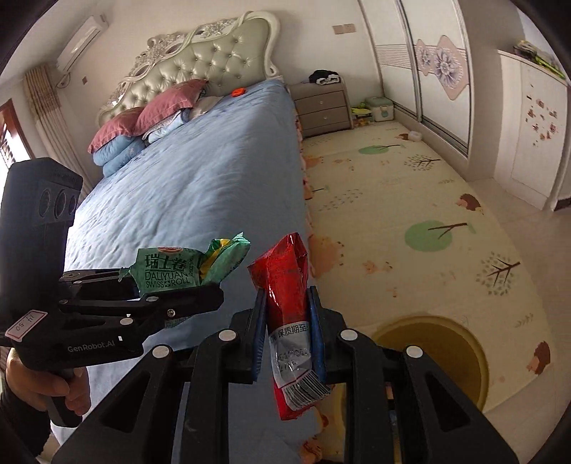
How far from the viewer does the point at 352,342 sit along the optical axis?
2.82 inches

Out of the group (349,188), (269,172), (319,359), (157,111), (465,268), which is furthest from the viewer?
(157,111)

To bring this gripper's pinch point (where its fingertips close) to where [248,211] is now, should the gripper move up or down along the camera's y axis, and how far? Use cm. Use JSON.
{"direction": "up", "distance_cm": 7.7}

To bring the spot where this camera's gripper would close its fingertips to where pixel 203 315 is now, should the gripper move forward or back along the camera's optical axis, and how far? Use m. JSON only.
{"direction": "forward", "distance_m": 0.051}

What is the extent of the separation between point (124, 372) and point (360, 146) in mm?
1519

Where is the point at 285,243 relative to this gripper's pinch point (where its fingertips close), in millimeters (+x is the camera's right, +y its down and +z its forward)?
(0, -34, 11)

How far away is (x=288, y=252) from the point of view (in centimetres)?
13.5

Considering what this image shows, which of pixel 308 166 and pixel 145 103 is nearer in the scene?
pixel 308 166

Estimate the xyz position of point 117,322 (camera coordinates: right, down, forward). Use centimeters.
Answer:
(-8.0, 3.9, 7.7)

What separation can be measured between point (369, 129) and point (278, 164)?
1.331 metres

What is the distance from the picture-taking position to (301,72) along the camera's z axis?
148.7 centimetres

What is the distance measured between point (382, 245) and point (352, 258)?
12.8 centimetres

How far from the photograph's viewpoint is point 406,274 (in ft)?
2.123

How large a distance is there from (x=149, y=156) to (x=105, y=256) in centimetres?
78.8

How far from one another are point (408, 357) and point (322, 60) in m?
2.085

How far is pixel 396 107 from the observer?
4.560 ft

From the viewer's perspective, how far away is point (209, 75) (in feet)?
4.560

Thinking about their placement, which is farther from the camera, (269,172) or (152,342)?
(269,172)

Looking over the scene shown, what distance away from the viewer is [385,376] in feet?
0.199

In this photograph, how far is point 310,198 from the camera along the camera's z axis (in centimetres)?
105.4

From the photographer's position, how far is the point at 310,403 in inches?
3.21

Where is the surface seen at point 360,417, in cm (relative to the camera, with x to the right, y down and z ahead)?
(2.0, 4.6, 4.0)

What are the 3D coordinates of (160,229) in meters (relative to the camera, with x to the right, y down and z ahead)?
(-0.187, -0.016, 0.294)

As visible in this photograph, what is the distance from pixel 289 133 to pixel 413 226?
0.627m

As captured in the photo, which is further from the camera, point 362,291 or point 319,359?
point 362,291

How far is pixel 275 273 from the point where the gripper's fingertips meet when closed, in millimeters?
19

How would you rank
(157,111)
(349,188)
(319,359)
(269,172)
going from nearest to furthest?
(319,359)
(269,172)
(349,188)
(157,111)
